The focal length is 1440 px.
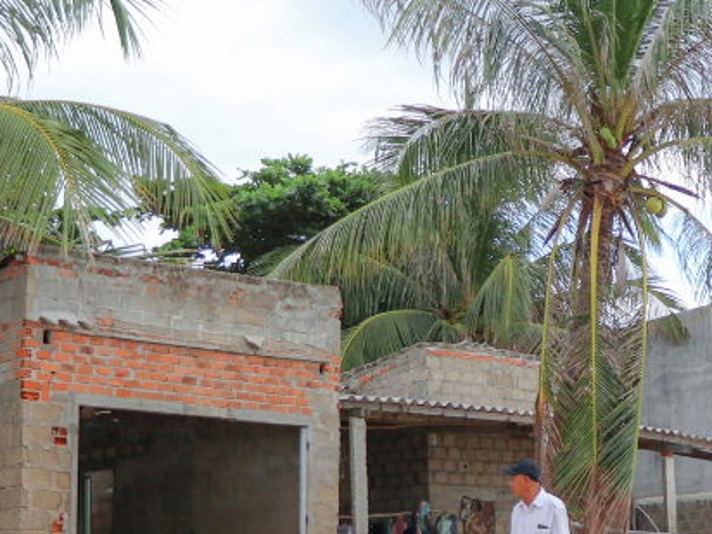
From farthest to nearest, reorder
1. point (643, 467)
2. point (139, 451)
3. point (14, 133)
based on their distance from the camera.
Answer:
point (643, 467), point (139, 451), point (14, 133)

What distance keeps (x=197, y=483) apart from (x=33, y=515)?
3002mm

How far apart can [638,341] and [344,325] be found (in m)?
10.2

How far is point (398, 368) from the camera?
646 inches

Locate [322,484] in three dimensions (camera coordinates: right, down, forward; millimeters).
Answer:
(-291, 1892, 12443)

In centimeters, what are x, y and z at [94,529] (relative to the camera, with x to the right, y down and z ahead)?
(-298, 300, 1641)

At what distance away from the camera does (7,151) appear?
29.6ft

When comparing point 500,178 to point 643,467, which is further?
point 643,467

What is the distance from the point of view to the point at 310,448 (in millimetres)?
12465

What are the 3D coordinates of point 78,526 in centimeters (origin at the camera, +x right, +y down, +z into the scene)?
(-301, 282, 1564)

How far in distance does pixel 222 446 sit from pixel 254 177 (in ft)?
37.1

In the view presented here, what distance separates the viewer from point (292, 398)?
12488 mm

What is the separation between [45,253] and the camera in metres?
11.4

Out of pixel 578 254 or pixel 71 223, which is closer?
pixel 71 223

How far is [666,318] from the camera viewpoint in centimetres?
1694

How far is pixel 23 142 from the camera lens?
904 cm

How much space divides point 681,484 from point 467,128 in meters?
9.16

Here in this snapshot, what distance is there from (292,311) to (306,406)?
2.80ft

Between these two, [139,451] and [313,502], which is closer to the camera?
[313,502]

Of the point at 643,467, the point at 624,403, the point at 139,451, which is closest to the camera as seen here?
the point at 624,403

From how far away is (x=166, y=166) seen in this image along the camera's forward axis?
9.93 meters

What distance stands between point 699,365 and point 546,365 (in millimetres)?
9540

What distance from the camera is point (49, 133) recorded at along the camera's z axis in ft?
30.0
